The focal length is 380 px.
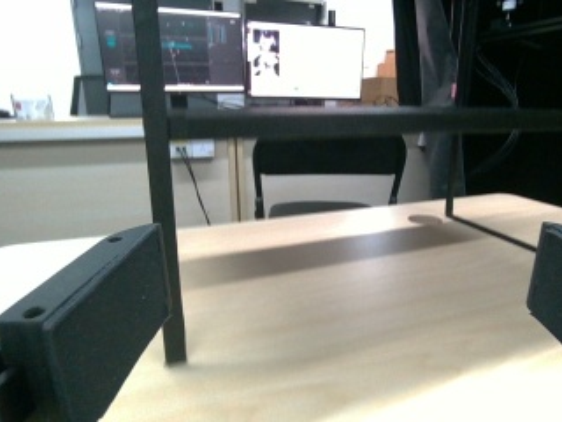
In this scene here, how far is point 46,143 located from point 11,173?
14.8 cm

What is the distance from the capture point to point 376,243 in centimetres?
46.2

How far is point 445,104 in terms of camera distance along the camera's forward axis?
152.6 cm

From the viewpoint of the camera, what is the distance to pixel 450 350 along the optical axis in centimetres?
25.5

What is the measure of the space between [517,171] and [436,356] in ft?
5.03

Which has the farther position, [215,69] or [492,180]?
[215,69]

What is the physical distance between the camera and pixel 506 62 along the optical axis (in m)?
1.45

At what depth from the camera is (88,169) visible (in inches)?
55.83

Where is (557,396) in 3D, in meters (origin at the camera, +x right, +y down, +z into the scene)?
(0.161, 0.108, 0.209)

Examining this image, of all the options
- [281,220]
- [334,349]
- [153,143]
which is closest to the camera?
[153,143]

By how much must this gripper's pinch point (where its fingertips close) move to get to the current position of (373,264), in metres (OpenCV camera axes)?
(0.080, 0.049, 0.289)

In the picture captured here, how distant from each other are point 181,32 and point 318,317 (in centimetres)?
173.4

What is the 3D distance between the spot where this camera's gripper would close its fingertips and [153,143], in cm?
13.5

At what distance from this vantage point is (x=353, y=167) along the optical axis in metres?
1.11

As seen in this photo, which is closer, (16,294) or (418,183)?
(16,294)

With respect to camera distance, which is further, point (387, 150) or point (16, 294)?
point (387, 150)

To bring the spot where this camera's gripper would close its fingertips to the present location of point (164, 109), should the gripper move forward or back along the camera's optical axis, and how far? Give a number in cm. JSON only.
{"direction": "forward", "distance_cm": 9.2}

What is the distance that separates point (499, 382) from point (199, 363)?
0.19m

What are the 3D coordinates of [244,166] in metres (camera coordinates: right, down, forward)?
(-0.149, -0.189, 1.636)

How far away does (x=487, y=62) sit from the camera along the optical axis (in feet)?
4.82

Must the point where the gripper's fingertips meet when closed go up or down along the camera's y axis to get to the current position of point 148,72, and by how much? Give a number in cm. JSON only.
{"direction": "up", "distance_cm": 7.8}

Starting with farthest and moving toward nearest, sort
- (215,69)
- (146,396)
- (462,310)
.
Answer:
(215,69) > (462,310) > (146,396)

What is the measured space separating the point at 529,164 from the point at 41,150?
5.867 feet

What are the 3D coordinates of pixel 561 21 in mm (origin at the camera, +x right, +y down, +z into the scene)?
(869, -587, 1112)

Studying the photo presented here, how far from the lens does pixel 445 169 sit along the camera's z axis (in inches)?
58.99

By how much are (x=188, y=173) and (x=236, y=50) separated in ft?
2.21

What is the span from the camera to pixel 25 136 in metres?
1.32
